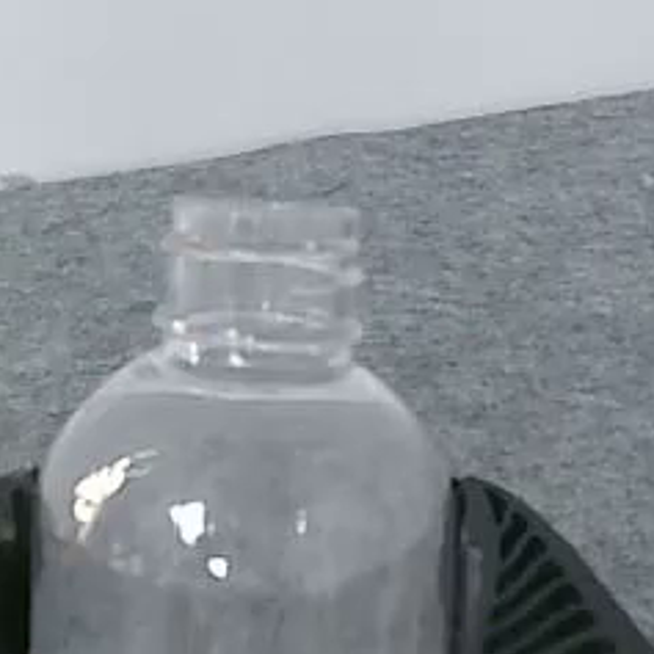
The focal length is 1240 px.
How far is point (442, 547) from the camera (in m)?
0.121
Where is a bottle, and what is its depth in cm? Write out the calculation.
Location: (180, 608)
Edges: (39, 555), (439, 573)
Size in pixels = sqrt((439 - 39)**2 + (573 - 555)**2) = 400 px
Real size ~ 3.8 cm
Distance from the camera = focal length * real size / size in pixels = 1240 * 3.8 / 400 = 11.8 cm
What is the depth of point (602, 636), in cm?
9.9
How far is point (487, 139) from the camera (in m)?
0.416
